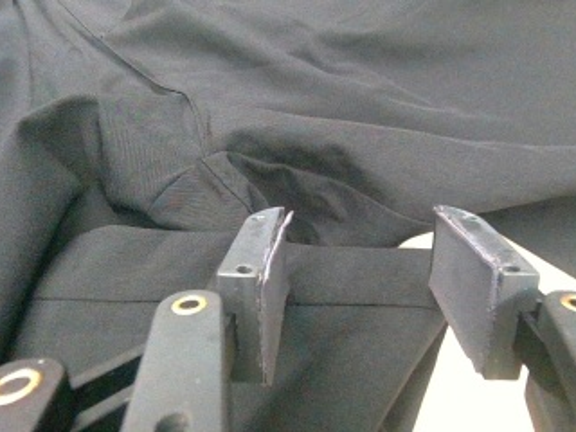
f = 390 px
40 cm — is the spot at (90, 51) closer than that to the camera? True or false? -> True
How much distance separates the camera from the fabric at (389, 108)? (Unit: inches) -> I'd estimate 7.6 in.
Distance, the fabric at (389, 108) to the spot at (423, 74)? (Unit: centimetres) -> Estimated: 4.0 cm.
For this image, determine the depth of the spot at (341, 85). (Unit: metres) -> Roughly 0.200 m.
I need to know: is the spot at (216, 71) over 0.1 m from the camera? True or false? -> True
